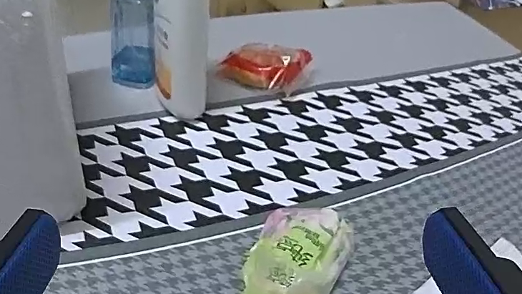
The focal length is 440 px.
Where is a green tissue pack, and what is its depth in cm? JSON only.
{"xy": [295, 274], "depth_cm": 19.7}
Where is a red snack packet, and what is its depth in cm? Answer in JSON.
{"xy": [264, 65], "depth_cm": 39.3}
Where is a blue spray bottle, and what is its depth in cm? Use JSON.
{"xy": [134, 31], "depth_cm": 36.4}
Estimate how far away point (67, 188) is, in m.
0.234
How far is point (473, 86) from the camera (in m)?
0.437
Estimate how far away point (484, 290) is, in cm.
7.4
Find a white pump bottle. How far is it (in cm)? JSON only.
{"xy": [181, 21], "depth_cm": 30.9}
